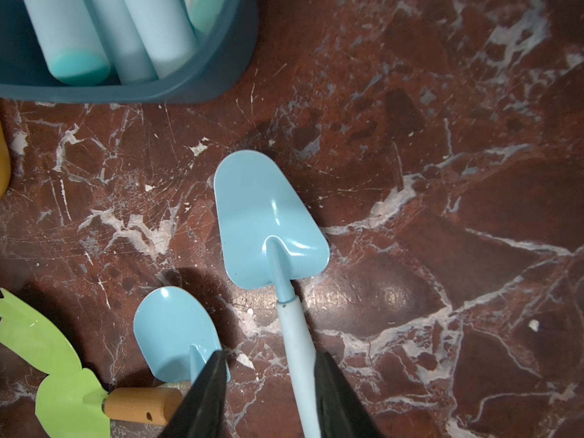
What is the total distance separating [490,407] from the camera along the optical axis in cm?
18.7

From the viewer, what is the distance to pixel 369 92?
0.499 ft

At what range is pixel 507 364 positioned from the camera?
0.179m

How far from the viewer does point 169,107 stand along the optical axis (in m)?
0.165

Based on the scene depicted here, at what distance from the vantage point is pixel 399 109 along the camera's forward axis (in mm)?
153

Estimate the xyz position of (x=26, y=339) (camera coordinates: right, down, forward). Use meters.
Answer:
(-0.255, 0.108, 0.212)

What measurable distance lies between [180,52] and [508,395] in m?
0.285

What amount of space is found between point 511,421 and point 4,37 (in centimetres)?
39.7

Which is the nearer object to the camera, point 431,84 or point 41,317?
point 431,84

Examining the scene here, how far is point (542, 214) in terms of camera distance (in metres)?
0.158

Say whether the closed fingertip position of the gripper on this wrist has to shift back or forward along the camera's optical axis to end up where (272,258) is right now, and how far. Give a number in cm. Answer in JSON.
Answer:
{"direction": "forward", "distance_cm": 7.9}

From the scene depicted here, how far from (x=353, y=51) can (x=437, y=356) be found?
0.645ft

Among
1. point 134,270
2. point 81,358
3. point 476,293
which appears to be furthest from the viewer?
point 81,358

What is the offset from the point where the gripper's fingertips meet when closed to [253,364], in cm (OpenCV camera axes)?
(-2.5, 6.2, 10.8)

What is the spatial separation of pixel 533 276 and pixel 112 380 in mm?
349

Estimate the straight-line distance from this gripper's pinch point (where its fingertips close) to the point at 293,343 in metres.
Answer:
0.084

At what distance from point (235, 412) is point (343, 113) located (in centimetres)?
24.4

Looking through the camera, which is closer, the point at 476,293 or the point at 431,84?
the point at 431,84

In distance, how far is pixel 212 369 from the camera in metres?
0.079

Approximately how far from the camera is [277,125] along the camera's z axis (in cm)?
16.1

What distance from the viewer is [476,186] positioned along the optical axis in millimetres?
158

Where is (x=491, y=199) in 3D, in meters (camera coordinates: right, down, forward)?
(0.118, -0.011, 0.158)

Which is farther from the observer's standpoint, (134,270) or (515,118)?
(134,270)

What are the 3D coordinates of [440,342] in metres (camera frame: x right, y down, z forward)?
(0.102, 0.080, 0.181)

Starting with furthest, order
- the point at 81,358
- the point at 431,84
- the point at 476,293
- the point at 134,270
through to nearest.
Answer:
1. the point at 81,358
2. the point at 134,270
3. the point at 476,293
4. the point at 431,84

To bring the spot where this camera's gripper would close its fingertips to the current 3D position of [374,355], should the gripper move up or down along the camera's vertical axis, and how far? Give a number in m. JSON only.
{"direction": "down", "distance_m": 0.044}

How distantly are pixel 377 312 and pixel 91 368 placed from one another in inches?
10.78
